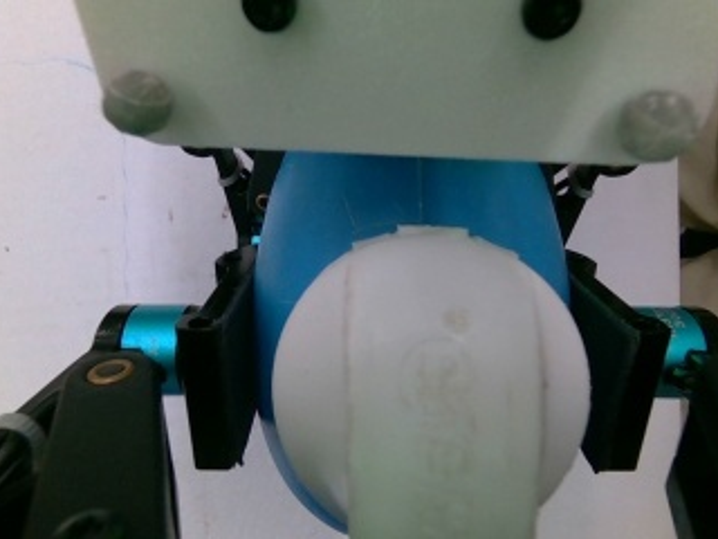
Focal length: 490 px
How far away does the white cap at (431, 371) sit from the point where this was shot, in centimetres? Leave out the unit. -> 5.7
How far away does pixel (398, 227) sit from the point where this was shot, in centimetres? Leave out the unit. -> 7.8
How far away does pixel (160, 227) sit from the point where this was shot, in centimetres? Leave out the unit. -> 26.5
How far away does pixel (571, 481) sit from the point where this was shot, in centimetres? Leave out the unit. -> 26.5
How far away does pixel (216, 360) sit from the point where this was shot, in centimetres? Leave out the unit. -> 7.7
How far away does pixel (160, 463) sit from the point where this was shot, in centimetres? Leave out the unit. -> 5.6
